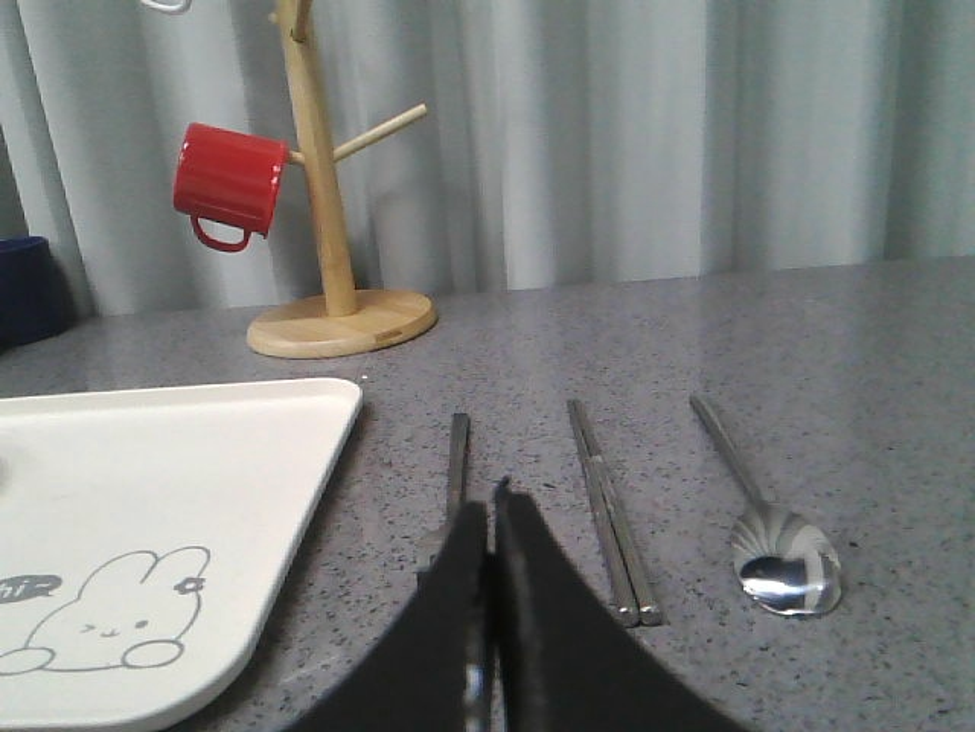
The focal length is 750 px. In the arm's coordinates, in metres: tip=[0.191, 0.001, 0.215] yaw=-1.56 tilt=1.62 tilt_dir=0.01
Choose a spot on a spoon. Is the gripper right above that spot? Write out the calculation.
Spoon: at (786, 563)
Going straight down, the gripper lands: below the picture
Error right in the picture ≈ 0.094 m
Error up in the picture ≈ 0.138 m
Picture right, in the arm's axes = (cos(yaw), sin(yaw)) = (cos(-1.56), sin(-1.56)) = (0.011, -1.000)
Picture up, in the arm's axes = (-sin(yaw), cos(yaw)) = (1.000, 0.011)
Move = error right * picture right + error up * picture up = 0.094 * (0.011, -1.000) + 0.138 * (1.000, 0.011) = (0.139, -0.092) m
New position = tip + move = (0.191, 0.001) + (0.139, -0.092) = (0.330, -0.091) m
Distance to move = sqrt(0.139^2 + (-0.092)^2) = 0.167 m
Lined up (within 0.02 m)? 0.167 >= 0.02, so no
